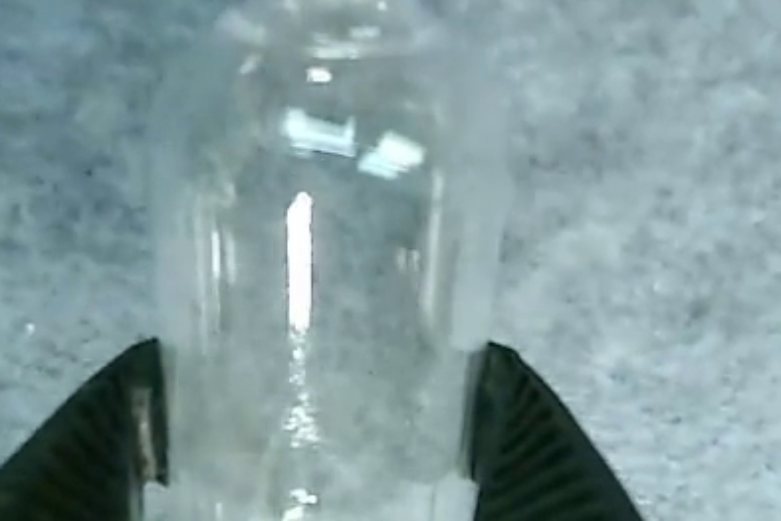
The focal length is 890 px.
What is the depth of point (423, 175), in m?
0.12
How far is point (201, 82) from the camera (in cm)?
11.5
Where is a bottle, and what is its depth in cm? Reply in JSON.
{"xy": [332, 167], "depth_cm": 11.6}
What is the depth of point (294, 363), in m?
0.13
